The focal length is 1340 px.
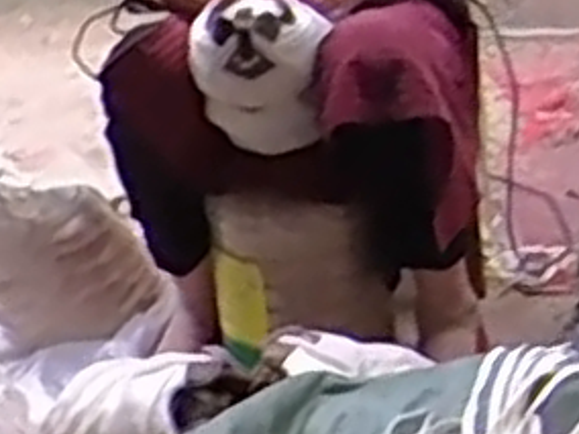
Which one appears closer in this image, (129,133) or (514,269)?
(129,133)

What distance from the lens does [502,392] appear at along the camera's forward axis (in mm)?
998

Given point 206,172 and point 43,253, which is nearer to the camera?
point 206,172

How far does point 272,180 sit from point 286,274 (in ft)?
0.423

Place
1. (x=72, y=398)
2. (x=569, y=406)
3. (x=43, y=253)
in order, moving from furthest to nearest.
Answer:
(x=43, y=253) → (x=72, y=398) → (x=569, y=406)

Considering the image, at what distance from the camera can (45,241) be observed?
5.686ft

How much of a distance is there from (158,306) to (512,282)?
49.5 cm

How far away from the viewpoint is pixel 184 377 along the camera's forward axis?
124.5 cm

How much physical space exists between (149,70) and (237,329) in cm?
34.2

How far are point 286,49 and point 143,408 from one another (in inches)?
15.22

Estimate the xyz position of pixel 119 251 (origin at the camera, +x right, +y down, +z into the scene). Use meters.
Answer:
(-0.227, 0.047, 1.813)

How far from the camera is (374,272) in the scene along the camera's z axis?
4.977ft

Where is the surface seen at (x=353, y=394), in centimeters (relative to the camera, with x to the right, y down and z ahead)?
(5.1, 14.2, 106.3)

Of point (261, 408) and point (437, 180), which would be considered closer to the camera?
point (261, 408)

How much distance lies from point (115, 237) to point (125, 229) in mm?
35

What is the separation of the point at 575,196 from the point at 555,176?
6.7cm

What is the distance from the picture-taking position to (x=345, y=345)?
4.228ft

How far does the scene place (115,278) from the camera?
1812mm

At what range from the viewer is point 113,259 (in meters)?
1.811

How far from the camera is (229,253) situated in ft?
5.001

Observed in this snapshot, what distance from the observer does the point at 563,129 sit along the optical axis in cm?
231.9

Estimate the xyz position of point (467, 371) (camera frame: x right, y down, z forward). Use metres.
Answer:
(0.144, 0.125, 1.073)

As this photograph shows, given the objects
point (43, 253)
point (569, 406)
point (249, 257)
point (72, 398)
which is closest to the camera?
point (569, 406)
